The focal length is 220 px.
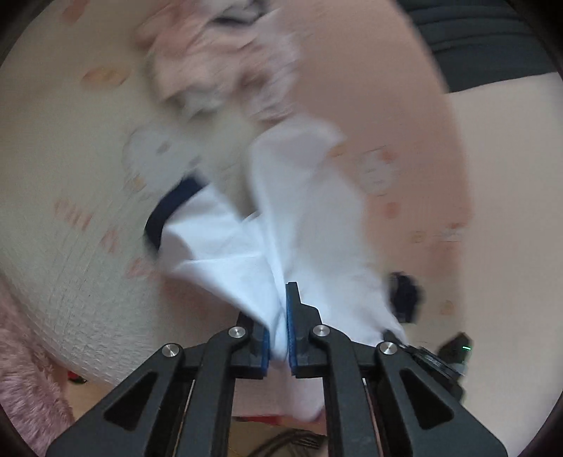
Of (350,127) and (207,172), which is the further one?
(350,127)

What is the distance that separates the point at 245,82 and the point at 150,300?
36.5cm

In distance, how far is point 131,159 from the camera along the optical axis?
0.538 ft

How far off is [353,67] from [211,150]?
416 mm

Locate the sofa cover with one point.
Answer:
[63, 197]

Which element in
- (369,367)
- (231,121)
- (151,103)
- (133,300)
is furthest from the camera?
(231,121)

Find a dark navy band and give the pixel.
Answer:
(169, 211)

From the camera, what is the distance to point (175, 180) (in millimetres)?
197

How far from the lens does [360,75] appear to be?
0.39 meters

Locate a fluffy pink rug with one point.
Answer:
[25,379]

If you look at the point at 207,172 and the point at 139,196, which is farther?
the point at 207,172

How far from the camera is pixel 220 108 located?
0.888 ft

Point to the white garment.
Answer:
(298, 225)

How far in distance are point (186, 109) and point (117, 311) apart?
0.792 ft

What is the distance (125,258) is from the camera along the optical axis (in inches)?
5.64

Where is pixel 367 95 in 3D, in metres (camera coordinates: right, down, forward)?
(0.219, -0.344, 0.423)

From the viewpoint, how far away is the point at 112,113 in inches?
5.93

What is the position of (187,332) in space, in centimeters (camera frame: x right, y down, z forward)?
(-8.0, 8.6, 16.4)

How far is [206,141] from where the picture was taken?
0.781ft

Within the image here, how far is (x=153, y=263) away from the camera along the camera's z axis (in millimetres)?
161

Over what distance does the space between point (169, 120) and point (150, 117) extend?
25 mm
